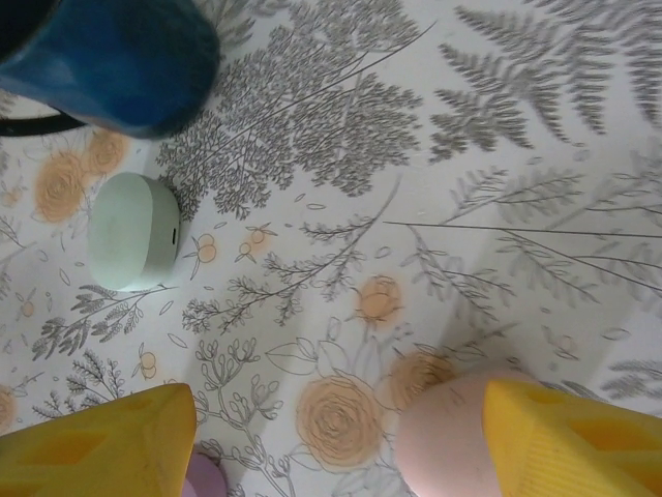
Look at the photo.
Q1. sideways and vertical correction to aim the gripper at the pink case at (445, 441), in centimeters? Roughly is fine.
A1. right 4, down 5

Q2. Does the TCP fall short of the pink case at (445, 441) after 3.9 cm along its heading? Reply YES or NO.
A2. NO

